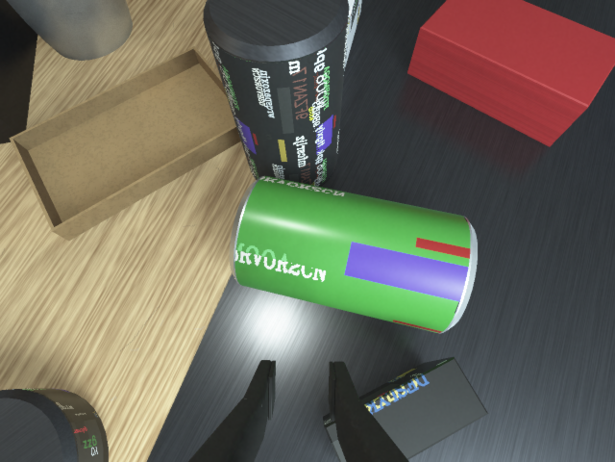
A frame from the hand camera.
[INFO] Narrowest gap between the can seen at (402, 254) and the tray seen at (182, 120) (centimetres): 6.4
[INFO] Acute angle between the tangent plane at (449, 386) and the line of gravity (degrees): 90
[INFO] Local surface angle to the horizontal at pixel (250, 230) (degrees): 21
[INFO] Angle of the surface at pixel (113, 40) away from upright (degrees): 11
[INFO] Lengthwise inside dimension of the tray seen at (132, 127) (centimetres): 15.3
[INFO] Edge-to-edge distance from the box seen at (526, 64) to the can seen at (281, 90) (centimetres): 9.7
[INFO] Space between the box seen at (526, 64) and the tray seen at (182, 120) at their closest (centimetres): 13.8
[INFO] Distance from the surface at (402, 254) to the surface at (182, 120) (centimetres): 21.0
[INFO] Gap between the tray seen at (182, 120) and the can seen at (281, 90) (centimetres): 0.7
